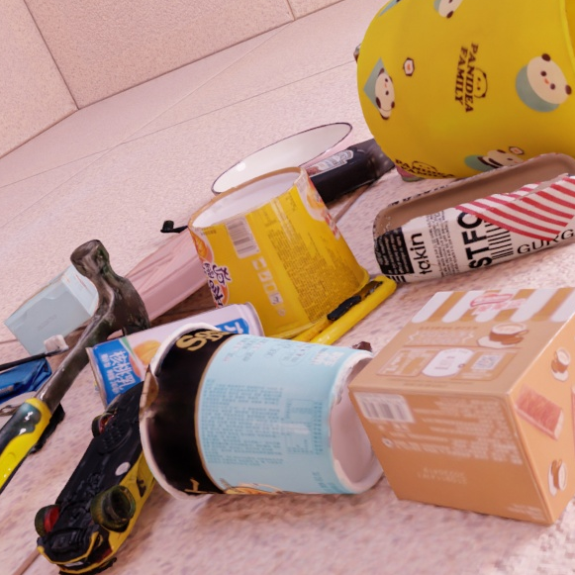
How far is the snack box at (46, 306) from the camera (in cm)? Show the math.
Opposite edges: (18, 342), (91, 282)
Real span ≈ 10.0 cm
Span in the image = √((91 - 18)² + (342 - 282)²) = 94 px
Focal length ≈ 910 px
Depth = focal length · real span / span in the image = 910 · 10.0 / 94 = 96.8 cm
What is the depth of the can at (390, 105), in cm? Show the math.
Opposite edges: (361, 45), (414, 181)
Real span ≈ 15.0 cm
Span in the image = √((414 - 361)² + (181 - 45)²) = 146 px
Depth = focal length · real span / span in the image = 910 · 15.0 / 146 = 93.5 cm
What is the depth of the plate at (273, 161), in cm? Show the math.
Opposite edges: (214, 181), (351, 130)
Real span ≈ 18.6 cm
Span in the image = √((351 - 214)² + (181 - 130)²) = 146 px
Depth = focal length · real span / span in the image = 910 · 18.6 / 146 = 115.9 cm
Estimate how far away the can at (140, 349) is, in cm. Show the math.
Opposite edges: (95, 378), (253, 306)
Real span ≈ 13.7 cm
Span in the image = √((253 - 95)² + (378 - 306)²) = 174 px
Depth = focal length · real span / span in the image = 910 · 13.7 / 174 = 71.6 cm
